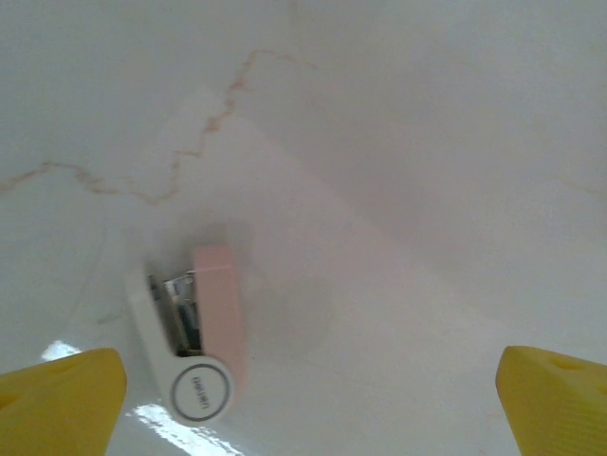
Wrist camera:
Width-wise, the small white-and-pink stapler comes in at 0.04m.
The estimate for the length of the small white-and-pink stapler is 0.05m.
